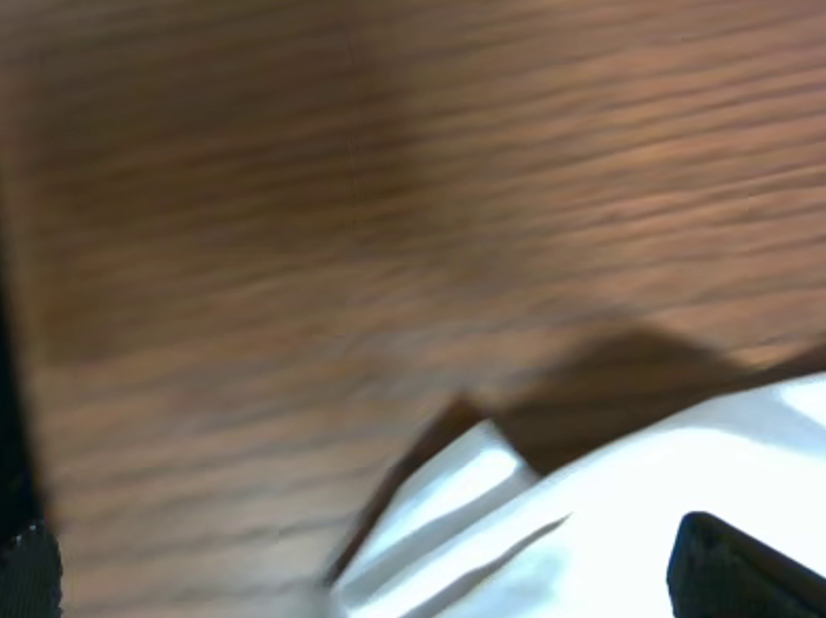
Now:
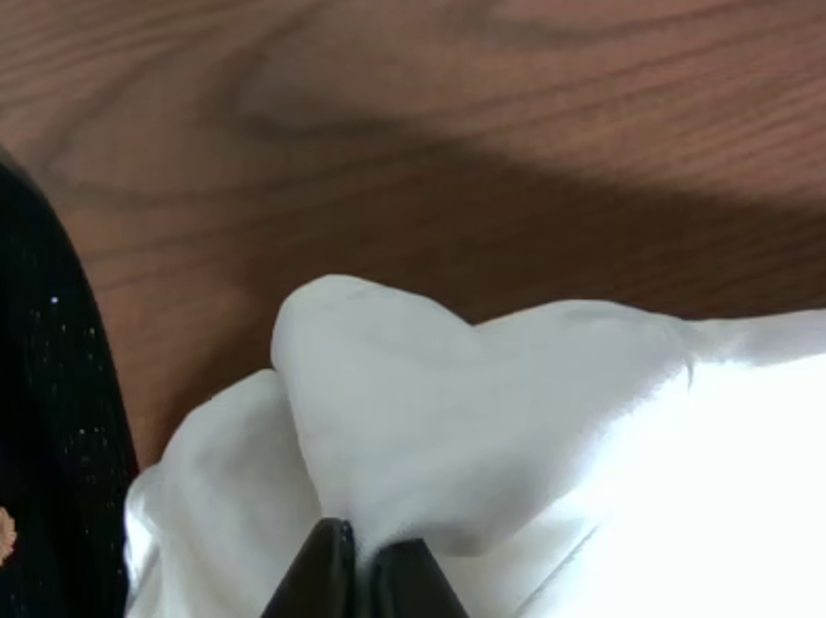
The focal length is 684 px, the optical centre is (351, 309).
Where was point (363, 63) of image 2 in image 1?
out of view
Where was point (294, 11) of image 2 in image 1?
out of view
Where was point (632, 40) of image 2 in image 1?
out of view
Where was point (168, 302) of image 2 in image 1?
out of view
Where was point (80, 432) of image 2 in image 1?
out of view
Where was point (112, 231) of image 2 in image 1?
out of view
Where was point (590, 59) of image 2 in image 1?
out of view
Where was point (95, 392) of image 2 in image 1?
out of view
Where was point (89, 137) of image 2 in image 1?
out of view
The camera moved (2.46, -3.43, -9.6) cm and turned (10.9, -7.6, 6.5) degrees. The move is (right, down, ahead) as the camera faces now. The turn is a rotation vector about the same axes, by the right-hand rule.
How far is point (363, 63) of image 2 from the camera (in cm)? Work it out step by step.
Match in image 1: out of view, so can't triangulate
Depth by eye ≈ 28.7 cm
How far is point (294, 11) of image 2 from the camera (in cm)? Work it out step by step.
Match in image 1: out of view, so can't triangulate
Depth by eye ≈ 29.3 cm
